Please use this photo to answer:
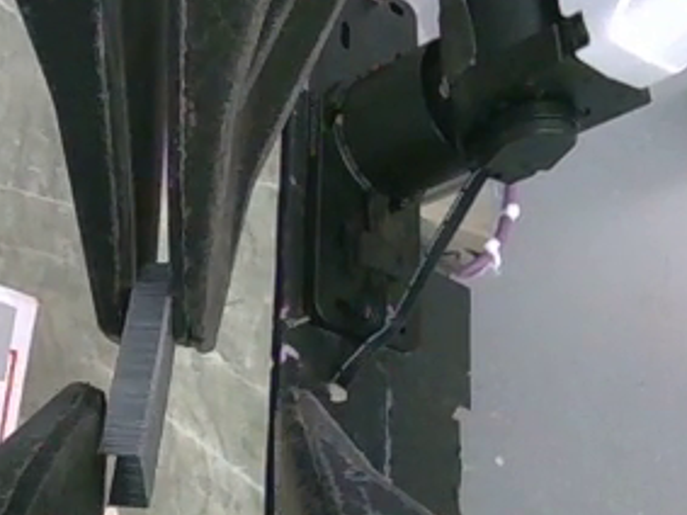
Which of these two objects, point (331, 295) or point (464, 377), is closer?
point (331, 295)

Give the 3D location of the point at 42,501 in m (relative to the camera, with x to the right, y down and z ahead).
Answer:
(-0.028, 0.023, 0.096)

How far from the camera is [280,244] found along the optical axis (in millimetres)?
473

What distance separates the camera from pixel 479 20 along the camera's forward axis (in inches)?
16.95

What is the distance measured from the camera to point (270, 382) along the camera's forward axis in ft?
1.46

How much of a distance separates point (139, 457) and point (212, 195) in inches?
1.45

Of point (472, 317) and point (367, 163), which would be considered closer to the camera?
point (367, 163)

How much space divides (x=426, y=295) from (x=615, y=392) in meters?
0.17

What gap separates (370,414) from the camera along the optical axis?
480 millimetres

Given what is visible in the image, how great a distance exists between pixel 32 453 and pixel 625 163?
2.161 ft

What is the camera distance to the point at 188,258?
0.483 ft

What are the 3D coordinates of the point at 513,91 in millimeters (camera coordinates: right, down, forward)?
(66, -65, 425)

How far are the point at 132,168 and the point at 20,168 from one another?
25.6 cm

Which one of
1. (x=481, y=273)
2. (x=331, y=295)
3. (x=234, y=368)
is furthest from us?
(x=481, y=273)

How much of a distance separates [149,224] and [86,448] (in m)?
0.04

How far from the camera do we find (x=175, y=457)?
0.40 m

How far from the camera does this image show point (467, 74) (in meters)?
0.43

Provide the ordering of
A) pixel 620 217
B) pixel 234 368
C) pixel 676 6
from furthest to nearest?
pixel 620 217 → pixel 234 368 → pixel 676 6

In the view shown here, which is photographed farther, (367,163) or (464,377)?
(464,377)

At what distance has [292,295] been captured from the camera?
46.9cm

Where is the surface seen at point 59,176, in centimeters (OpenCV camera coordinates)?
(-11.1, -3.2, 40.0)

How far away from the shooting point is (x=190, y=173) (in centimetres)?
14.1

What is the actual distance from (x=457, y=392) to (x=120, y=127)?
0.40 m
